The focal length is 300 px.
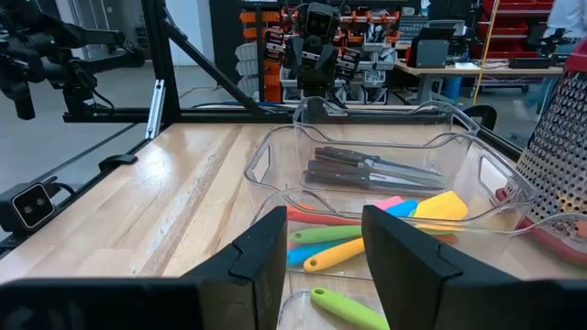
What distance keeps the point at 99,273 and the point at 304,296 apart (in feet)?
0.721

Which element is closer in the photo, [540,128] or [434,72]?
[540,128]

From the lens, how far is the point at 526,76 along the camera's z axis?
2183 mm

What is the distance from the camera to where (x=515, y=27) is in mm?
3695

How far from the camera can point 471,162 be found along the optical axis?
1.275ft

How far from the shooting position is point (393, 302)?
78 mm

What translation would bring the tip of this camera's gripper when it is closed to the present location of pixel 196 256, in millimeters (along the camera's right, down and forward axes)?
(-122, 85, 222)

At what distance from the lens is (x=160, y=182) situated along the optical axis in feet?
1.583

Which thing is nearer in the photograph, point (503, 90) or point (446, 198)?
point (446, 198)

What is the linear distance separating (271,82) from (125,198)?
2545mm

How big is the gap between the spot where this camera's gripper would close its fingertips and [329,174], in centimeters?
37.5

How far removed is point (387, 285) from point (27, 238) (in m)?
0.451

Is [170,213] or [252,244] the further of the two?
[170,213]

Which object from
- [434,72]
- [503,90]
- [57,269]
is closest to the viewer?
[57,269]

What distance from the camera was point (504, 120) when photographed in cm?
363.7

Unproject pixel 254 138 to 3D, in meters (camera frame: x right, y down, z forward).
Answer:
(-0.091, -0.060, 0.661)

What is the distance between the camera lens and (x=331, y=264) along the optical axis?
1.007 ft

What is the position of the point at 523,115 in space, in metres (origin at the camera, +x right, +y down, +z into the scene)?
(3.070, -0.679, 3.872)

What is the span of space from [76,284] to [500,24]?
4961mm

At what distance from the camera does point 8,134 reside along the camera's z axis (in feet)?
10.255

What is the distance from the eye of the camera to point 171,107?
744 millimetres

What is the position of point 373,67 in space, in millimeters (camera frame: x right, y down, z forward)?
(615, -767, 2274)

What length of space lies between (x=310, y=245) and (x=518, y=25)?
478.8 cm

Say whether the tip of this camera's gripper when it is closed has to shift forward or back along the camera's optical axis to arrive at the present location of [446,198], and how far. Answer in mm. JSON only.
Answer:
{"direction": "forward", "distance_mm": 251}

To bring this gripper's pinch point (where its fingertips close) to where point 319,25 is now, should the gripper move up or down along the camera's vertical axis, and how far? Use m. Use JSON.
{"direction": "up", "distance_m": 0.280}

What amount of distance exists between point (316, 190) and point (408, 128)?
0.375 meters

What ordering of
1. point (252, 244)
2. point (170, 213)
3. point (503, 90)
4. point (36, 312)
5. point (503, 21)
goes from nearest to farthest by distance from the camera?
point (36, 312)
point (252, 244)
point (170, 213)
point (503, 21)
point (503, 90)
